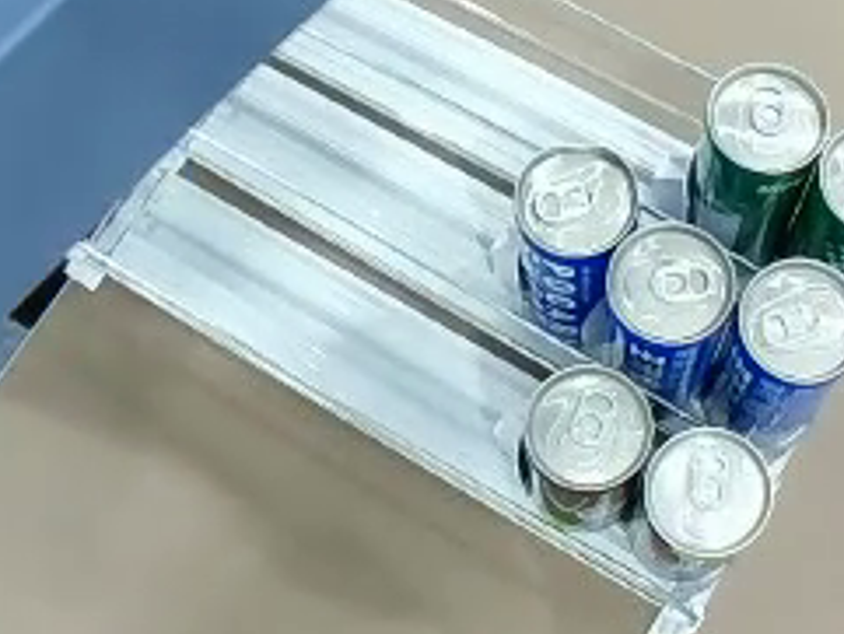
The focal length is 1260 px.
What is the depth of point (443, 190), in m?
0.661
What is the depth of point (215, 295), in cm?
65.7
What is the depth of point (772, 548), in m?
0.600
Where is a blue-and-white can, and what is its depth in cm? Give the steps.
Pixel: (800, 320)
Edge pixels: (735, 326), (838, 378)
Span in pixels = √((838 - 735)² + (378 - 326)²) = 115 px
Real span ≈ 4.6 cm
Depth = focal length × real span / span in pixels = 1260 × 4.6 / 115 = 50.4 cm
